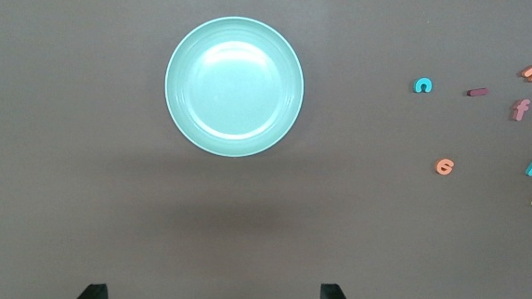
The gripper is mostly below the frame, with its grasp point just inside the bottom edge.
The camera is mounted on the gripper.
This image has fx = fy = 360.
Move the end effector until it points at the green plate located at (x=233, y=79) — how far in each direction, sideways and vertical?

I'd say 0.3 cm right and 14.1 cm up.

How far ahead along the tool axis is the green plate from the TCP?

Approximately 38.0 cm.

